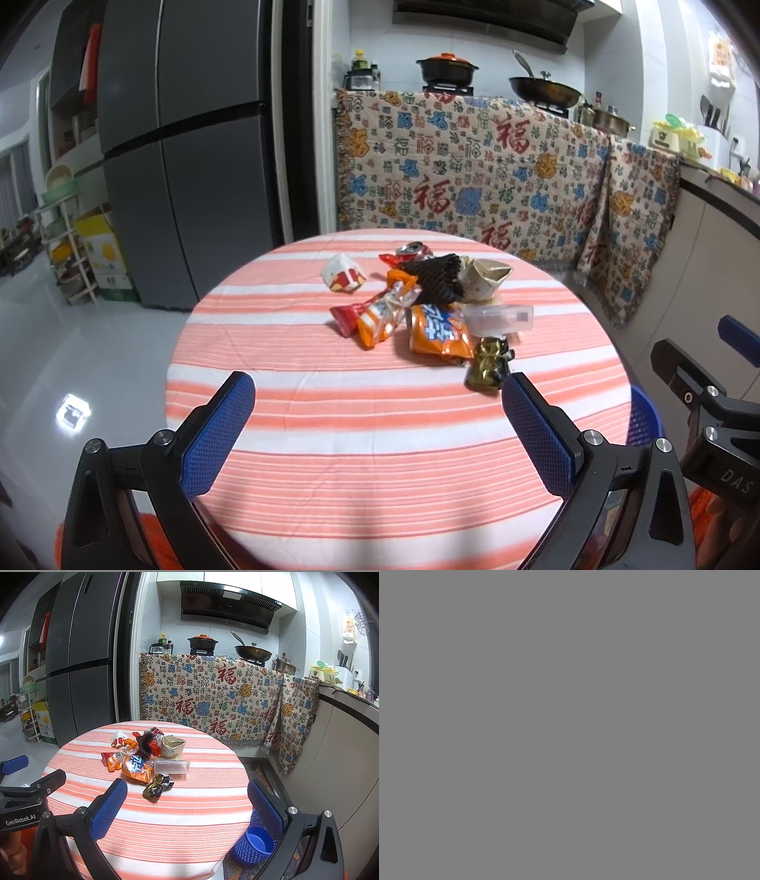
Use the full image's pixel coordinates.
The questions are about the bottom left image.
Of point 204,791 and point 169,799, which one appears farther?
point 204,791

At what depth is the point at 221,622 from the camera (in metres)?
1.096

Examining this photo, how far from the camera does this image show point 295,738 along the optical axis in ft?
2.332

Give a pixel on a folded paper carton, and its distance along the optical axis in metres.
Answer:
[173, 748], 0.385 metres

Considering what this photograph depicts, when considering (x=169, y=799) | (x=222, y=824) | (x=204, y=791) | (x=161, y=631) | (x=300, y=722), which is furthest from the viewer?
(x=161, y=631)

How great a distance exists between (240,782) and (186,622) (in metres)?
1.474

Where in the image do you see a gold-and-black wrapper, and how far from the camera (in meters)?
(156, 786), 0.301 meters

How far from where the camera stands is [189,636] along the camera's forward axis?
1.209 m

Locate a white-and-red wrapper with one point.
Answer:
(118, 739)

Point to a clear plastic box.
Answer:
(171, 766)

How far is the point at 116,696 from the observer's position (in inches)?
33.31

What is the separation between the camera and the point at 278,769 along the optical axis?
91.7 cm

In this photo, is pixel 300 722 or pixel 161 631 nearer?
pixel 300 722

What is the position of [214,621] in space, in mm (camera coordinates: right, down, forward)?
(274, -1128, 1100)

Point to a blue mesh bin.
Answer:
(255, 842)

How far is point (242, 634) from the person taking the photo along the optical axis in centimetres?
117.6

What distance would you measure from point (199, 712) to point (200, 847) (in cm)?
82.0

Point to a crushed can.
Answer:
[154, 731]

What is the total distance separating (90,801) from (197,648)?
1.170 metres

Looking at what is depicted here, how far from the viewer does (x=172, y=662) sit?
80.3cm

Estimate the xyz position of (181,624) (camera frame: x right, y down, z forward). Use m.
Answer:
(-0.052, -1.111, 1.141)

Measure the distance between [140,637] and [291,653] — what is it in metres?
1.327

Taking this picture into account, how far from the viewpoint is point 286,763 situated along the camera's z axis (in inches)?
31.13
